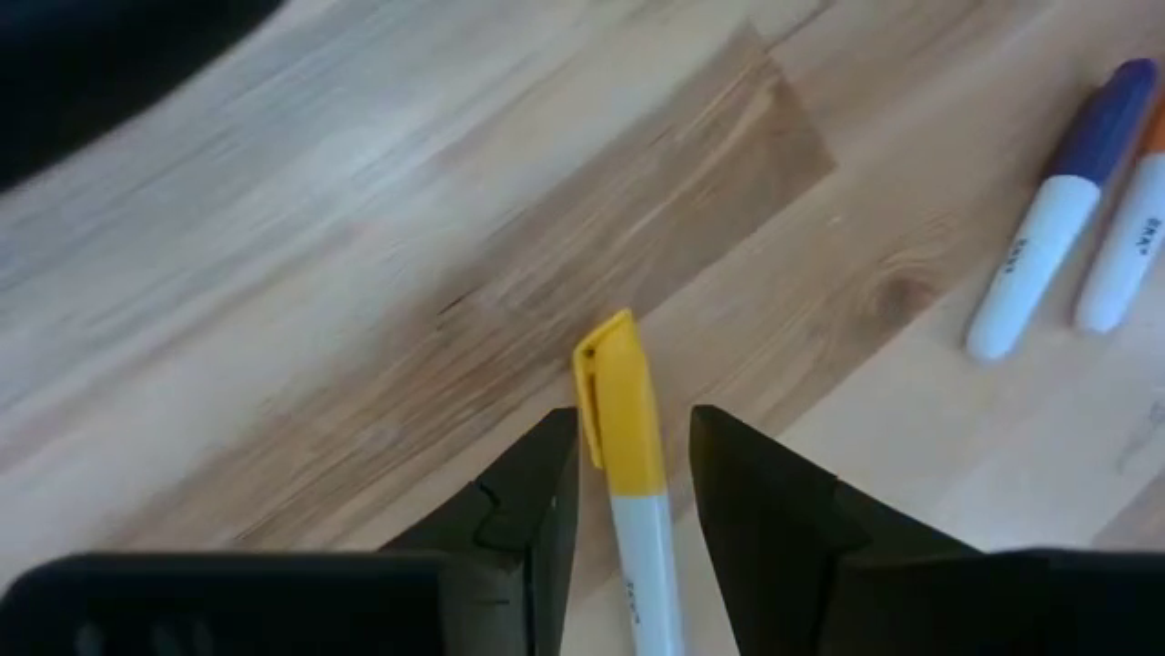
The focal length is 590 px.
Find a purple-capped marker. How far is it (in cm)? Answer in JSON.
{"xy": [1102, 133], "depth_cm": 14.8}
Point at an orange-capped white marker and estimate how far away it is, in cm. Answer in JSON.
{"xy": [1131, 246], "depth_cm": 15.3}
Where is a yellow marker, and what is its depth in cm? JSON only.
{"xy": [612, 376], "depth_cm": 12.3}
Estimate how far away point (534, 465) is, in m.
0.08
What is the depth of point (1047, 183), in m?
0.15
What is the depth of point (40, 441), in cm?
10.8
